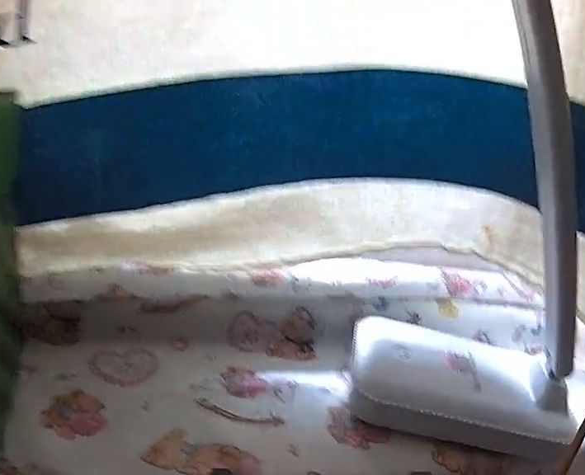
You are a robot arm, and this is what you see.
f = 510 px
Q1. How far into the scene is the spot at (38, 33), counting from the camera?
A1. Roughly 21.2 centimetres.

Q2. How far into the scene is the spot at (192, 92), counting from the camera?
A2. Roughly 23.4 centimetres.

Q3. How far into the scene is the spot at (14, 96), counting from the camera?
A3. Roughly 18.9 centimetres.

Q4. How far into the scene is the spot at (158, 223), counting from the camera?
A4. Roughly 25.1 centimetres.

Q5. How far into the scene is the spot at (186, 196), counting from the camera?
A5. Roughly 25.0 centimetres.

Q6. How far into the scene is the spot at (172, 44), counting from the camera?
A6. Roughly 22.5 centimetres.

